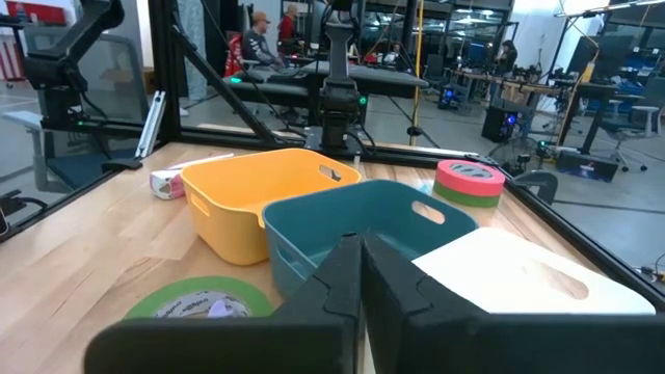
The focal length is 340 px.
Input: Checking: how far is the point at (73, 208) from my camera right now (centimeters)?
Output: ~45.0 centimeters
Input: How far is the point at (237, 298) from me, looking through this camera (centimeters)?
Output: ~29.6 centimeters
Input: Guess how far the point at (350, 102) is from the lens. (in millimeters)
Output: ~701 millimeters
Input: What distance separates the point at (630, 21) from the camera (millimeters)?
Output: ~3979 millimeters
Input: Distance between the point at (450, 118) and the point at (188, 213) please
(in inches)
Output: ~208.5 inches
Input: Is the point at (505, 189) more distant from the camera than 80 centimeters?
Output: nope
